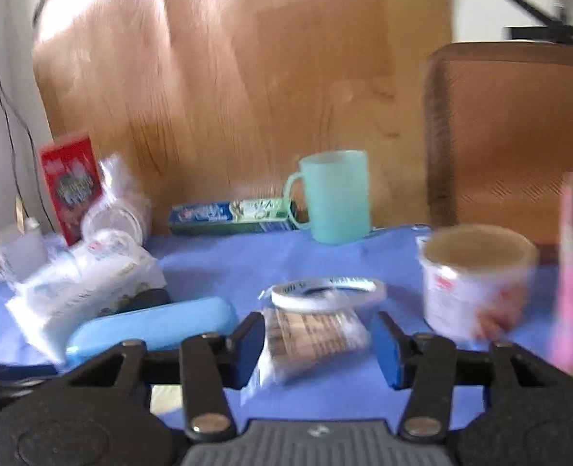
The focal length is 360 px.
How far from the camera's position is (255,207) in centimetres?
50.9

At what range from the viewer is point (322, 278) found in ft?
1.08

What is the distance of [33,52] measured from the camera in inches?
21.83

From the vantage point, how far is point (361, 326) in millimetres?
233

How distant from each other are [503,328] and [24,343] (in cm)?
44.5

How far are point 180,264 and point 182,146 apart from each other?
0.23 metres

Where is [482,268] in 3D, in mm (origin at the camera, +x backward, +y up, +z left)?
(-206, -23, -125)

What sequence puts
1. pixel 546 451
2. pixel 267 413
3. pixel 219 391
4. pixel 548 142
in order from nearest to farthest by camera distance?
pixel 546 451, pixel 219 391, pixel 267 413, pixel 548 142

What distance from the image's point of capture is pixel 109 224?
0.46 metres

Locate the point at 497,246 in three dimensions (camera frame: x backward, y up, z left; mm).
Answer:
(-228, -10, -151)

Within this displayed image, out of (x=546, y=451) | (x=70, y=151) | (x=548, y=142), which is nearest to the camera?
(x=546, y=451)

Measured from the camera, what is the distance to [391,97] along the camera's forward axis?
449mm

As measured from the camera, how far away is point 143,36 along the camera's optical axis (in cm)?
50.6

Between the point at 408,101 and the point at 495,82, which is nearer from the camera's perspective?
the point at 495,82

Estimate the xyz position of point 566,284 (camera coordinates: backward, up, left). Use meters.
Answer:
(-0.151, -0.029, -0.152)

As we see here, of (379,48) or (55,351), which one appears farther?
(379,48)

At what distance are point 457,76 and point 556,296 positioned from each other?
0.30 m

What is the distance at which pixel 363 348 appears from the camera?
24.0 cm

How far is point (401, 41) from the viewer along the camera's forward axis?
411 millimetres

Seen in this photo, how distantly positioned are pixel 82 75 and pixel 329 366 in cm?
66.2

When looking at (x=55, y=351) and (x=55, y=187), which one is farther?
(x=55, y=187)

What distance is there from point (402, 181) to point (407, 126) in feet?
0.25

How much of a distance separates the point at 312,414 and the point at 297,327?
0.216 ft
